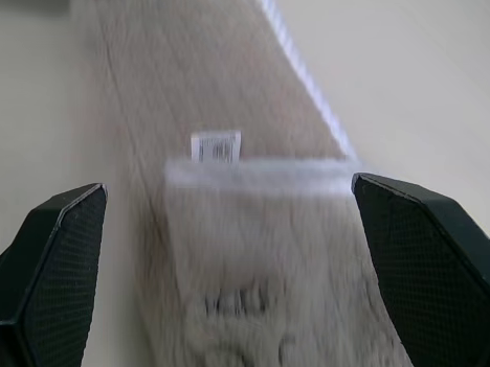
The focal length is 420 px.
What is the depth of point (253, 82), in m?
0.201
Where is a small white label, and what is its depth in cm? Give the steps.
Pixel: (215, 146)
Edge pixels: (191, 145), (240, 145)
Size in pixels = 240 − 191 = 49 px
True size ≈ 2.0 cm
Depth = focal length × true size / size in pixels = 420 × 2.0 / 49 = 17.1 cm
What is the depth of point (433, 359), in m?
0.070
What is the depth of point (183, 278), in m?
0.121
